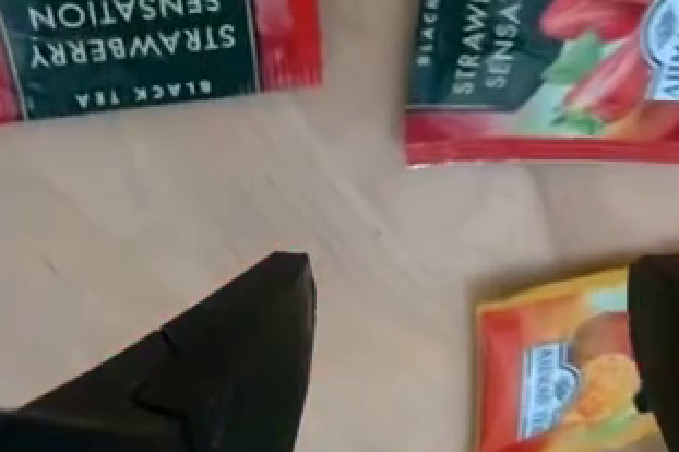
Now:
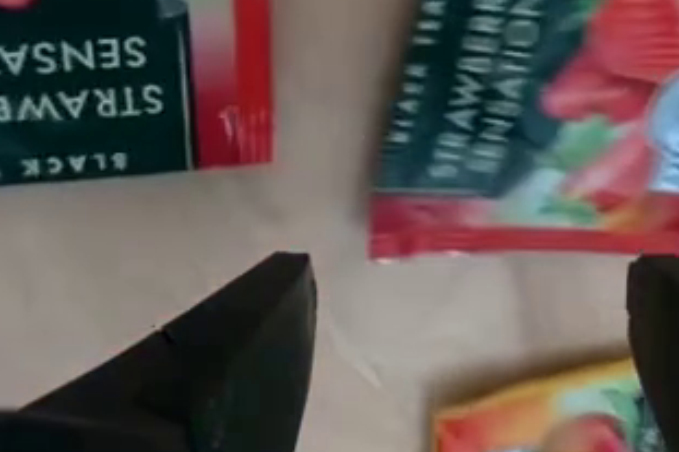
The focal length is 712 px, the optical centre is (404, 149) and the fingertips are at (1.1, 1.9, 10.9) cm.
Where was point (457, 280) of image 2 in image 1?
[485, 184]
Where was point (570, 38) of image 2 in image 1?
out of view
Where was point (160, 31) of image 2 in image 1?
out of view
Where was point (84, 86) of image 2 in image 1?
[176, 27]
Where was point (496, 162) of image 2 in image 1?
[507, 79]
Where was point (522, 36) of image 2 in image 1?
out of view
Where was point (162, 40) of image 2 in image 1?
out of view
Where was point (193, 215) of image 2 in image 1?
[263, 129]
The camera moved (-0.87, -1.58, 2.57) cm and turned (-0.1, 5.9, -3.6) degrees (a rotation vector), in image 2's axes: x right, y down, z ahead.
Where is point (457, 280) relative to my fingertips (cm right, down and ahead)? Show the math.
In image 1: (485, 184)
Lens distortion: small
With the camera's turn undone = (485, 184) rotated by (0.1, -5.9, 3.6) degrees = (409, 185)
Disparity in y = 185 − 280 = -95 px
Pixels from centre = 185 − 149 = 36 px
Depth = (focal length × move down − pixels from centre × move ahead) / disparity = (712 × (-1.58) − 36 × 2.57) / (-95) = (-1124.96 − 92.52) / (-95) = -1217.48 / (-95) = 12.8 cm
Right of the camera = (x − centre x) × depth / focal length = (457 − 404) × 12.8 / 712 = 1.0 cm
Down from the camera = (y − centre y) × depth / focal length = (280 − 149) × 12.8 / 712 = 2.4 cm
From the fingertips = (right, down, depth) − fingertips = (1.0, 2.4, 12.8) − (1.1, 1.9, 10.9) = (-0.1, 0.5, 1.9) cm
Between the fingers? maybe
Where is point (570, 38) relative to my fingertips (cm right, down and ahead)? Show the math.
In image 1: out of view, so can't triangulate
Depth by eye ≈ 11.3 cm
Right of the camera = (x − centre x) × depth / focal length = (570 − 404) × 11.3 / 712 = 2.6 cm
Down from the camera = (y − centre y) × depth / focal length = (38 − 149) × 11.3 / 712 = -1.8 cm
From the fingertips = (right, down, depth) − fingertips = (2.6, -1.8, 11.3) − (1.1, 1.9, 10.9) = (1.5, -3.7, 0.4) cm
Between the fingers? no
